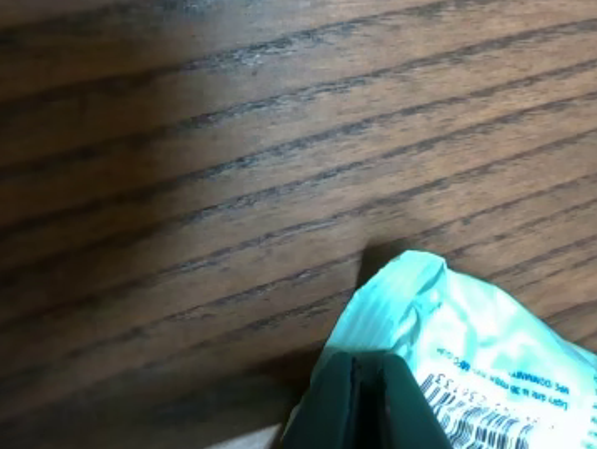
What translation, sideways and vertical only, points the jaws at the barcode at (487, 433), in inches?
0.9 inches to the right, 0.3 inches down.
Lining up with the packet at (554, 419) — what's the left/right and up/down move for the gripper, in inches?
1.4 inches to the right, 0.3 inches down.
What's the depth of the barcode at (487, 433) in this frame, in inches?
3.8 inches.
